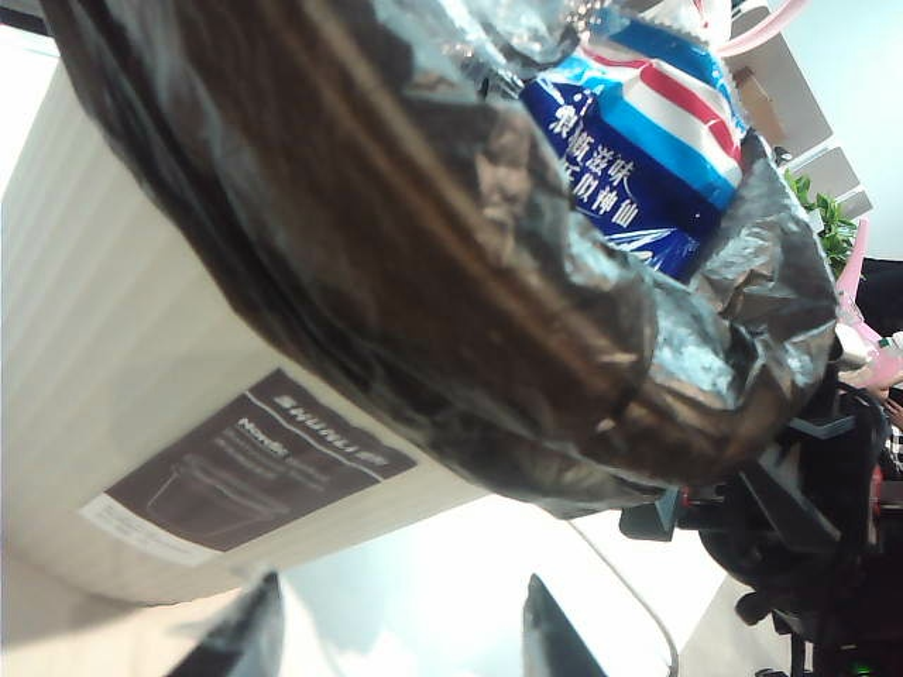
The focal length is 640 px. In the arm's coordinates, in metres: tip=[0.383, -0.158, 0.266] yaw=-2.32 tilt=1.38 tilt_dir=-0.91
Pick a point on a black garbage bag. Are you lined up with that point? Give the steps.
Black garbage bag: at (374, 210)
Spot straight below the gripper: below the image
Offset right in the image ≈ -0.031 m
Offset up in the image ≈ 0.038 m
Image right, in the arm's axes = (cos(yaw), sin(yaw)) = (cos(-2.32), sin(-2.32)) = (-0.681, -0.732)
Image up, in the arm's axes = (-sin(yaw), cos(yaw)) = (0.732, -0.681)
Move = offset right · image right + offset up · image up = -0.031 · (-0.681, -0.732) + 0.038 · (0.732, -0.681) = (0.049, -0.003) m
New position = tip + move = (0.383, -0.158) + (0.049, -0.003) = (0.432, -0.161) m
Distance to move = √(0.049² + (-0.003)²) = 0.049 m
Lined up (within 0.02 m)? 0.049 ≥ 0.02, so no
